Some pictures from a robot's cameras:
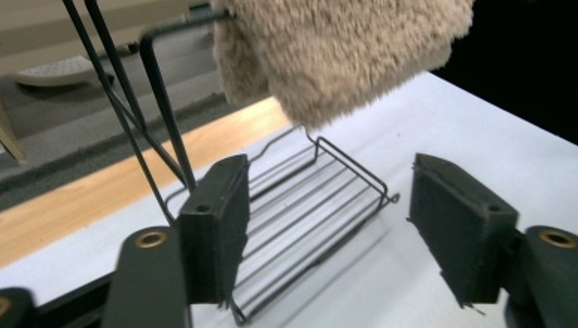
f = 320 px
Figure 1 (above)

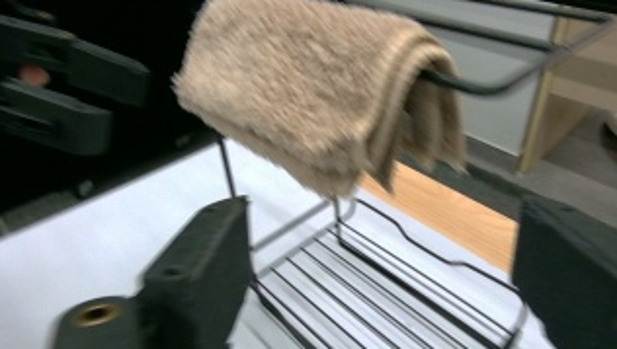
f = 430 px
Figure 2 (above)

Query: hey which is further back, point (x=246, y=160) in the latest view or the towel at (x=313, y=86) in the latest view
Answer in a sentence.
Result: Checking point (x=246, y=160) in the latest view against the towel at (x=313, y=86) in the latest view, the farther from the camera turns out to be point (x=246, y=160) in the latest view.
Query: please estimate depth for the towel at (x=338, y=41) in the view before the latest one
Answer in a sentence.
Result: Along the camera's viewing axis, the towel at (x=338, y=41) in the view before the latest one is 14.2 centimetres out.
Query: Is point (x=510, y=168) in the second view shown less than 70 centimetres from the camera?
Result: no
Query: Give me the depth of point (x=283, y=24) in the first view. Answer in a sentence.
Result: Point (x=283, y=24) in the first view is at a depth of 12.8 centimetres.
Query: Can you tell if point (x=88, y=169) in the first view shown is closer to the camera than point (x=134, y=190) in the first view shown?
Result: no
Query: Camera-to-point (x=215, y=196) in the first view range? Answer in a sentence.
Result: Along the camera's viewing axis, point (x=215, y=196) in the first view is 7.8 centimetres out.
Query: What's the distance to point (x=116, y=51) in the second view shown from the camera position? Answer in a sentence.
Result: Measured from the camera, point (x=116, y=51) in the second view shown is 141.1 centimetres away.
